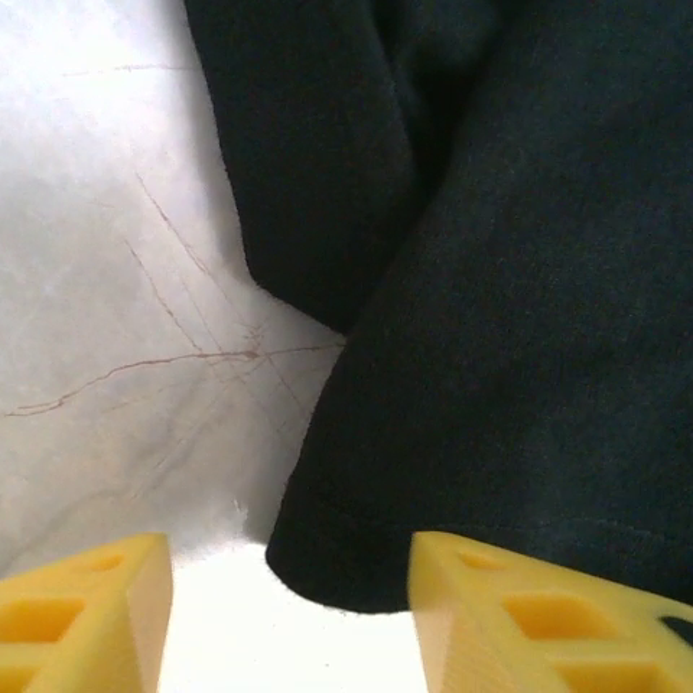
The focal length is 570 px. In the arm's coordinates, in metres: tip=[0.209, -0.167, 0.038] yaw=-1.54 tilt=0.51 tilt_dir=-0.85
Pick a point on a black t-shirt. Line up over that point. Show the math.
Black t-shirt: at (555, 288)
Going straight down, the gripper lands at: (247, 513)
Error right in the image ≈ 0.035 m
Error up in the image ≈ 0.044 m
Image right, in the arm's axes = (cos(yaw), sin(yaw)) = (cos(-1.54), sin(-1.54)) = (0.031, -1.000)
Image up, in the arm's axes = (-sin(yaw), cos(yaw)) = (1.000, 0.031)
Move = error right · image right + error up · image up = 0.035 · (0.031, -1.000) + 0.044 · (1.000, 0.031) = (0.045, -0.034) m
Target = tip + move = (0.209, -0.167) + (0.045, -0.034) = (0.254, -0.201) m
Length of the move = √(0.045² + (-0.034)²) = 0.056 m
Lined up before moving (within 0.02 m)? 0.056 ≥ 0.02, so no
